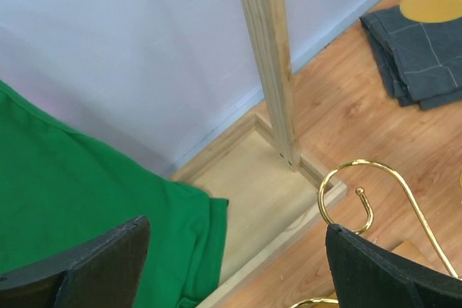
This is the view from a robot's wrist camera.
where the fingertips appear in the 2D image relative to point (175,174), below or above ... Below
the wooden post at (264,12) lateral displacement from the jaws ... Right 2.1 cm
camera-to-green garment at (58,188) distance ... 32.8 cm
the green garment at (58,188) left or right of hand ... Left
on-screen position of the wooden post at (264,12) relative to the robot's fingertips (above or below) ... Above
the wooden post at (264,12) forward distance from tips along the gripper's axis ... 21.3 cm
